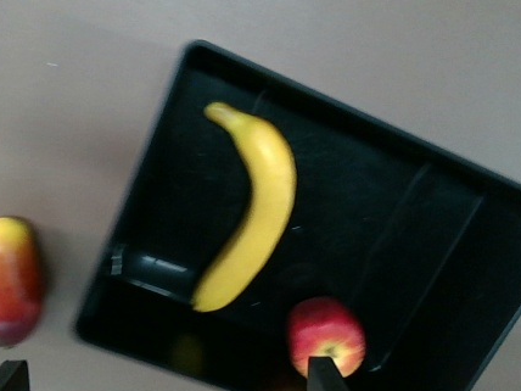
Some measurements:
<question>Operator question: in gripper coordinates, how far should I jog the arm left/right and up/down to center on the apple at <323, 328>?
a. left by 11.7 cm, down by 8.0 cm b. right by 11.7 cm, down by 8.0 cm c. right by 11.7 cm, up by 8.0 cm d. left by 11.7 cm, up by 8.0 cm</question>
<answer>b</answer>
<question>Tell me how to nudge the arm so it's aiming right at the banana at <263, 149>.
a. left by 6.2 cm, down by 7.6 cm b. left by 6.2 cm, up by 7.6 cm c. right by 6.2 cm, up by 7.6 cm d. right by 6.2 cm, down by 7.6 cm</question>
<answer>c</answer>
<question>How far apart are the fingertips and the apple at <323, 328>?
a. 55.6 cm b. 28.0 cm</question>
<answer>b</answer>
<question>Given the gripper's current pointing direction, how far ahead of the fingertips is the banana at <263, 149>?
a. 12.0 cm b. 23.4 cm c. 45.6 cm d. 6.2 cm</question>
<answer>b</answer>
